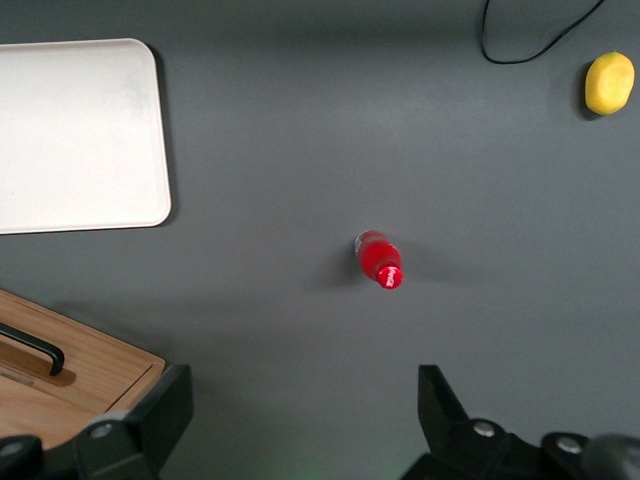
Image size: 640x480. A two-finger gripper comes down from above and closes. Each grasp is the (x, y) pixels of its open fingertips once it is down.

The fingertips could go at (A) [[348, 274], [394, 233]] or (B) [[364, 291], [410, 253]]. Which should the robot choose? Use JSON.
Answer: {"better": "B", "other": "slips"}

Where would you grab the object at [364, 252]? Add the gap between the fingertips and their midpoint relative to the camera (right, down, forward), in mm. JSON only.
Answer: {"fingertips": [[367, 280], [401, 256]], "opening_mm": 47, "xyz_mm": [69, 32, 445]}

